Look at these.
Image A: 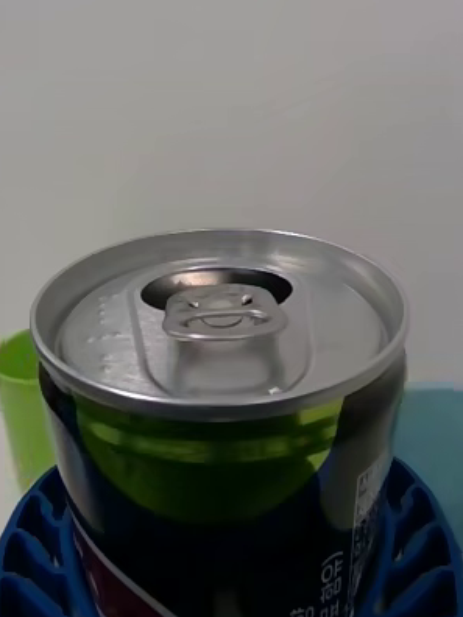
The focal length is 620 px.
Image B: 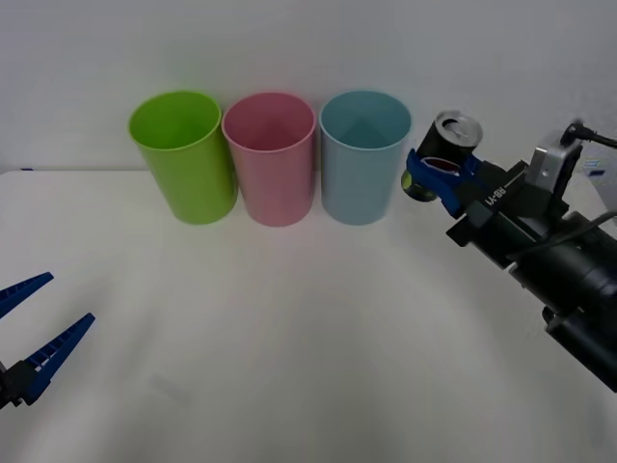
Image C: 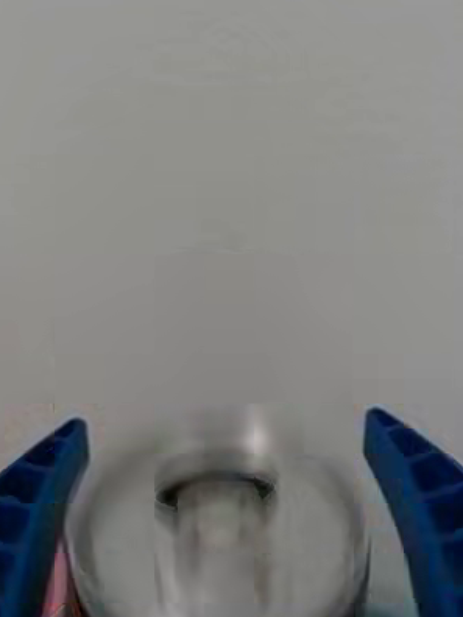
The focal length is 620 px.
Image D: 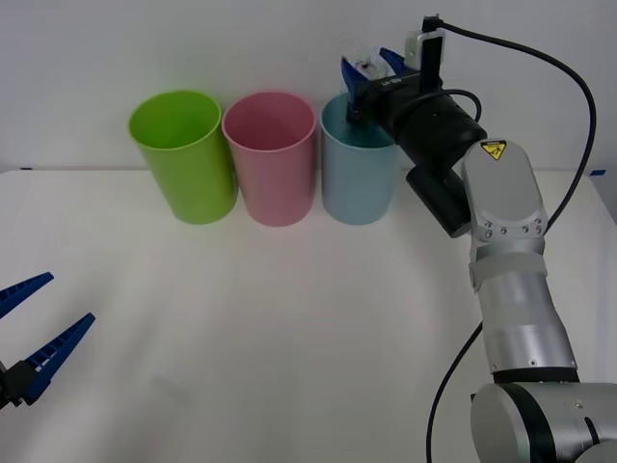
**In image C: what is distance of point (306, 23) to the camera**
17.2 centimeters or so.

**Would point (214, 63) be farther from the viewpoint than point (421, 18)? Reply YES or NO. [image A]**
YES

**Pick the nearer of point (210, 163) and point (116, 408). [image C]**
Point (210, 163), I think.

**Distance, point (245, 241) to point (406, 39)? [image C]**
It comes to 7.9 centimeters.

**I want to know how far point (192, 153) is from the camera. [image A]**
Roughly 52.1 centimeters from the viewpoint.

